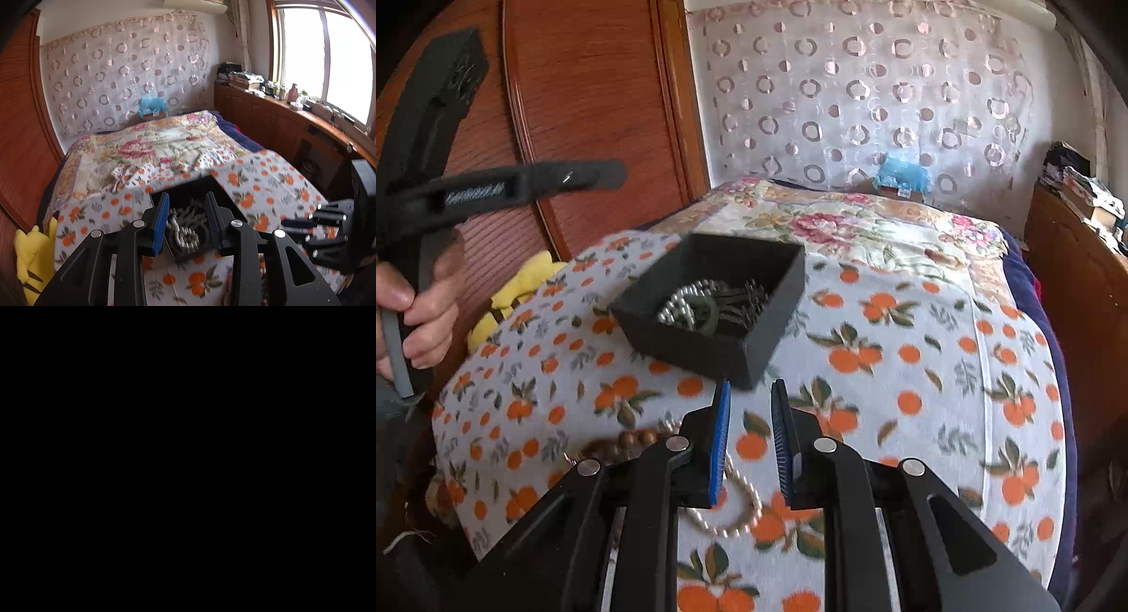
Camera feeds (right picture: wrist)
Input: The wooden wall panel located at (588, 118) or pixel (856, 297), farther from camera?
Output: the wooden wall panel located at (588, 118)
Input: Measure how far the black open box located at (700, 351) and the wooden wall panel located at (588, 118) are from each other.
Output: roughly 105 centimeters
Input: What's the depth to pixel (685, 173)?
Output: roughly 128 centimeters
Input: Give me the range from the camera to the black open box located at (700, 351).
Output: roughly 20 centimeters
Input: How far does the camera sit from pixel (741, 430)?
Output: roughly 19 centimeters
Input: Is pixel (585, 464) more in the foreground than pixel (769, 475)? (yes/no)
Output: yes
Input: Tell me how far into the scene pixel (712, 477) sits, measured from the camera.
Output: roughly 7 centimeters
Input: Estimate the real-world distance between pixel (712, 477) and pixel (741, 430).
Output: roughly 13 centimeters
